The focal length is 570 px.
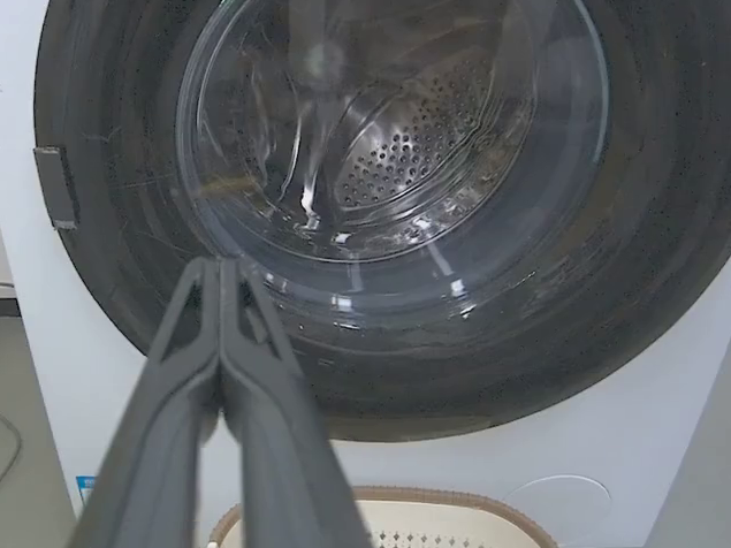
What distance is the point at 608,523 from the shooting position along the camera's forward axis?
653 mm

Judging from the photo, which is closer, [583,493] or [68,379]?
[68,379]

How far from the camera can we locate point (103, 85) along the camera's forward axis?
34.8 cm

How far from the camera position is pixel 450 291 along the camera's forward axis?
506 mm

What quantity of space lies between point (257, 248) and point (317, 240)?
0.176 feet

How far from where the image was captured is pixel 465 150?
48.2 centimetres

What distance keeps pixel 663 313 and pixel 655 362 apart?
101mm

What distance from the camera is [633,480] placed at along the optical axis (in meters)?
0.625

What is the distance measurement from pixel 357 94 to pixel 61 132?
0.226 m

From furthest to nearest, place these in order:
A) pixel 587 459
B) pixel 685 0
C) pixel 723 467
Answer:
1. pixel 723 467
2. pixel 587 459
3. pixel 685 0

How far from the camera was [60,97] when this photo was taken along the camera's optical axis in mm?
339

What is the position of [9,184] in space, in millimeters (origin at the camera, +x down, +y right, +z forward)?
(-68, -273, 386)

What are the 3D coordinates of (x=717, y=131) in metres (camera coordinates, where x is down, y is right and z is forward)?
(-0.093, 0.223, 0.411)

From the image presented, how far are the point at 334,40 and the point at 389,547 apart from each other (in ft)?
1.525

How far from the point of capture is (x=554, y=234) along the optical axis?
477mm

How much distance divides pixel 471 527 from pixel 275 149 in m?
0.393

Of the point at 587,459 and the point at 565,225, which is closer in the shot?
the point at 565,225

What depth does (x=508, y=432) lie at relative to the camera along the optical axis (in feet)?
1.870

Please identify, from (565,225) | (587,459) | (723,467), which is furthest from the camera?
(723,467)

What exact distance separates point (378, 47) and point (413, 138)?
0.268ft

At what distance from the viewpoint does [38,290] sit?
17.11 inches

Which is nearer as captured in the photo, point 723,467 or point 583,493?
point 583,493

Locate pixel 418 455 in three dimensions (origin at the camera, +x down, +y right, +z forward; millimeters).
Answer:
(172, 46, 570)
